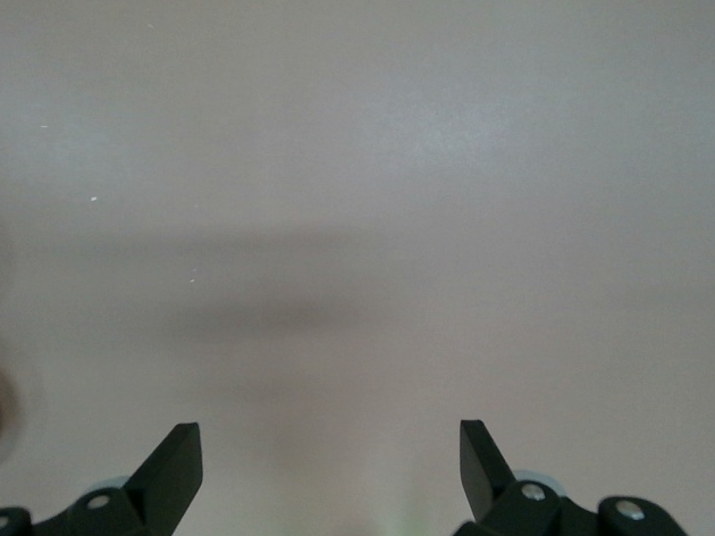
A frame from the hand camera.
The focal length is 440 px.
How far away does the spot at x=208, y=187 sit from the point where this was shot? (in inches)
Looks like 21.8 inches.
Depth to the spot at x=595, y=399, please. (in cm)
Roughly 59.5 centimeters.
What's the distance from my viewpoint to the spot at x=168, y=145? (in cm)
The spot at x=168, y=145 sits about 54.6 centimeters away.
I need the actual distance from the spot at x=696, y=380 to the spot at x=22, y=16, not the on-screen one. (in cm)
roughly 96.8 centimeters
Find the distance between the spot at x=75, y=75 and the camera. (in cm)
Estimated at 53.1 centimeters.
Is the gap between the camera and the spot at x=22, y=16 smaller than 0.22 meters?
Nope.
